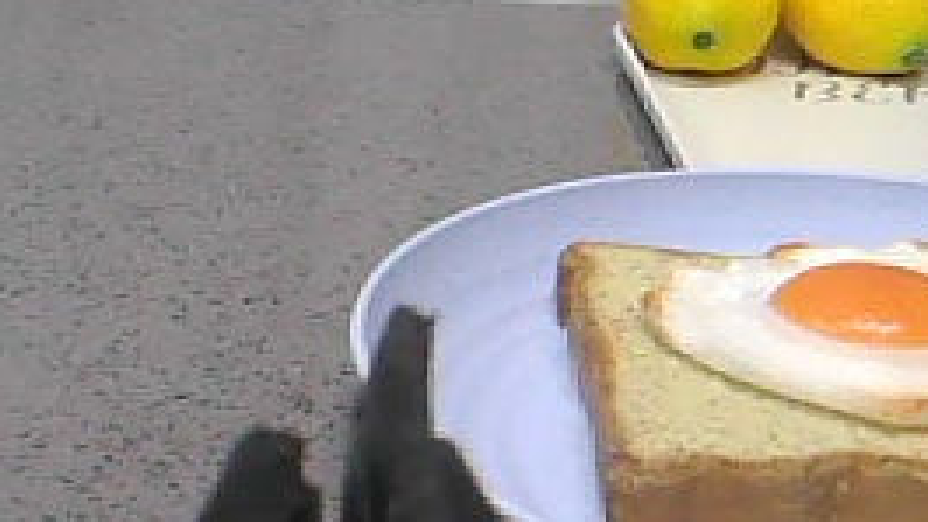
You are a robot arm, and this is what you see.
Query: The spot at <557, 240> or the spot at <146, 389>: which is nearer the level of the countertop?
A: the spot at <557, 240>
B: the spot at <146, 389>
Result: B: the spot at <146, 389>
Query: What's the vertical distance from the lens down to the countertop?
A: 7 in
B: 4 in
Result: A: 7 in
